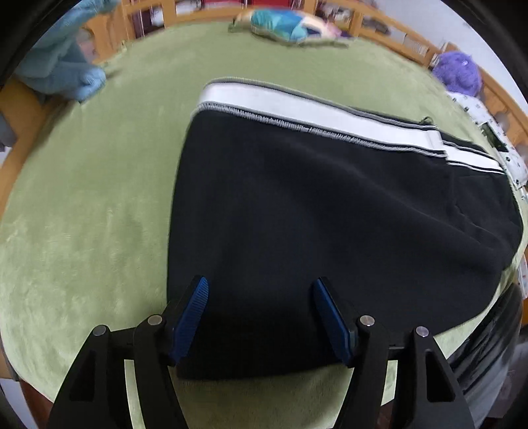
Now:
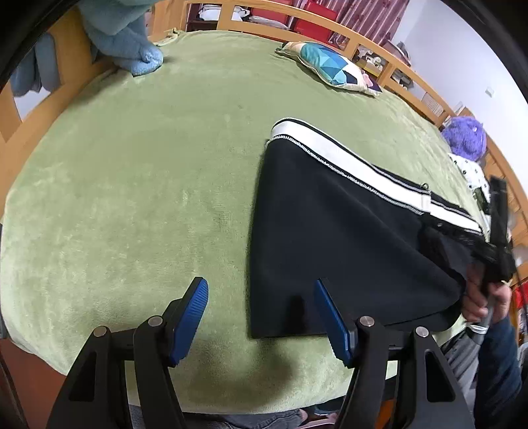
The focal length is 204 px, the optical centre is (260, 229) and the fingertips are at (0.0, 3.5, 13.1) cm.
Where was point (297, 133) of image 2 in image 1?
[225, 95]
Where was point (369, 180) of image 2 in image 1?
[345, 127]
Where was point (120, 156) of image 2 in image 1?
[61, 190]
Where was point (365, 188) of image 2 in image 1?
[340, 139]
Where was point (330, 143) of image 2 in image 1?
[276, 94]
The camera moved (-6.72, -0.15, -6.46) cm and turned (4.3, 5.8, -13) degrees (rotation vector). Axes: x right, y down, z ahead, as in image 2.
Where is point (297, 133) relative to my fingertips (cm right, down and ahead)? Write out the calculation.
Same point in image 1: (225, 95)
Lens distortion: significant, but it mostly cancels in the depth
Corrected for the turn = (225, 95) rotated by (-4.3, -5.8, 13) degrees = (234, 108)
Parallax in x = 234 - 297 = -63 px
Pixels from centre = 234 - 260 = -26 px
Depth = (focal length * move right - pixels from centre * move ahead) / parallax = (204 * (-6.72) - (-26) * (-6.46)) / (-63) = (-1370.88 - 167.96) / (-63) = -1538.84 / (-63) = 24.4 cm
Right of the camera: about 4.9 cm
Down from the camera: about -12.6 cm
Offset = (right, down, depth) - fingertips = (4.9, -12.6, 24.4) - (0.0, 3.5, 13.1) = (4.9, -16.1, 11.3) cm
Between the fingers? no
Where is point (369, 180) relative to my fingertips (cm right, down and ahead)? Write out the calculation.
Same point in image 1: (345, 127)
Lens distortion: too large to triangulate
Estimated depth: about 25.7 cm
Right of the camera: about 15.6 cm
Down from the camera: about -7.0 cm
Offset = (right, down, depth) - fingertips = (15.6, -7.0, 25.7) - (0.0, 3.5, 13.1) = (15.6, -10.5, 12.6) cm
Between the fingers? no
